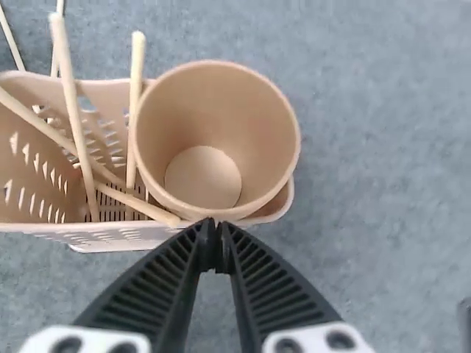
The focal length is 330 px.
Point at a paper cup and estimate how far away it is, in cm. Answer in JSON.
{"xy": [216, 141], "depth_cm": 21.5}
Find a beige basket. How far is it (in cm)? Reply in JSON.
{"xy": [43, 205], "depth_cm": 21.3}
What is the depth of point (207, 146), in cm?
22.2
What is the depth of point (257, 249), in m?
0.113
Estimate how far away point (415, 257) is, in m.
0.353
